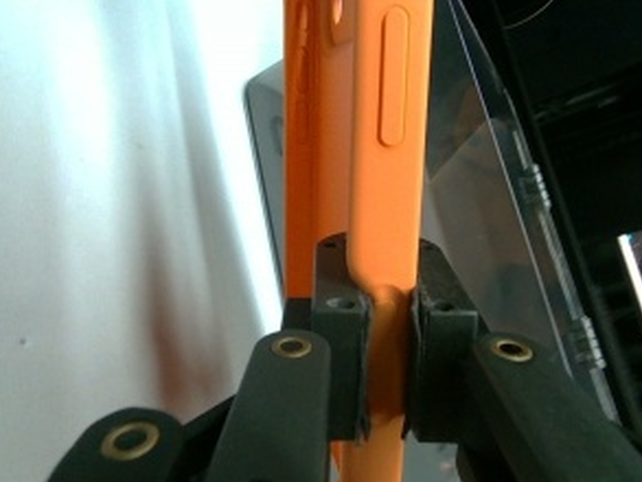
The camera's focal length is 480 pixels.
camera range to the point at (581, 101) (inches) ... 63.5
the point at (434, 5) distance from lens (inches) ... 6.8
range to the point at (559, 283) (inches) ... 11.8
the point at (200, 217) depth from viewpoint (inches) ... 6.7
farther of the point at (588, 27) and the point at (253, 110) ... point at (588, 27)
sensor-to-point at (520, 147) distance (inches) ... 12.6
